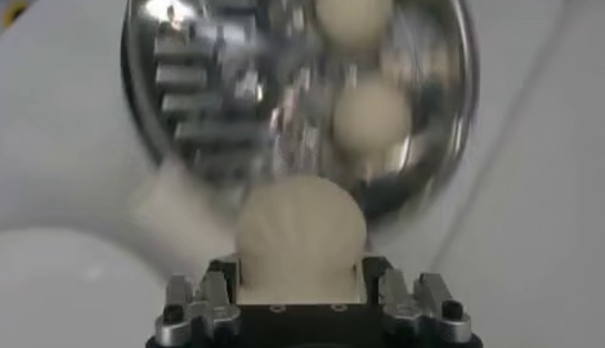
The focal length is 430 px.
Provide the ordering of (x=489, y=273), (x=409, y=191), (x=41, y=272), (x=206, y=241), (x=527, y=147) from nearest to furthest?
1. (x=206, y=241)
2. (x=409, y=191)
3. (x=41, y=272)
4. (x=489, y=273)
5. (x=527, y=147)

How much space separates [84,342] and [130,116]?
0.784ft

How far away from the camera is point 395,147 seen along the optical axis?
1.209 feet

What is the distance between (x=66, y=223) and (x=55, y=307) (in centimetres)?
8.3

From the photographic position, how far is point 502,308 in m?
0.540

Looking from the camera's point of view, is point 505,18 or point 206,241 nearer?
point 206,241

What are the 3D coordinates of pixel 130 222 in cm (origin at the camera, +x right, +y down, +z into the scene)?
(-18.5, 5.2, 45.0)

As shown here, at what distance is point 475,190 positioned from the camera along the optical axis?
64.3cm

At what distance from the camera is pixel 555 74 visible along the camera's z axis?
2.365 ft

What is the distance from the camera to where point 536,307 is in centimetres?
50.3

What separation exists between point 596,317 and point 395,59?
1.069ft

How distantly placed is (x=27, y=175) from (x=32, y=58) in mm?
122

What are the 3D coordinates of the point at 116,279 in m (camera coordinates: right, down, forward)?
(-0.195, 0.109, 0.438)

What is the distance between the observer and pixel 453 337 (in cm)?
15.2

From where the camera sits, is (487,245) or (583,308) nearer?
(583,308)

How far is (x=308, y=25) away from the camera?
1.243ft

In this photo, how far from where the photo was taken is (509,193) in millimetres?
651

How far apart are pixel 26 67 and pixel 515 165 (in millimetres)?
664

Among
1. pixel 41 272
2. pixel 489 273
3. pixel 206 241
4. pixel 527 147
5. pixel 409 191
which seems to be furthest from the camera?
pixel 527 147

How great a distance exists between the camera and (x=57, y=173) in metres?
0.426

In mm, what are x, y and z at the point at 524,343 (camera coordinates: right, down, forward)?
(246, 188, 488)

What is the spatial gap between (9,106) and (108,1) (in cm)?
15.4

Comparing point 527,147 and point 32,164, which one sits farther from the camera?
point 527,147
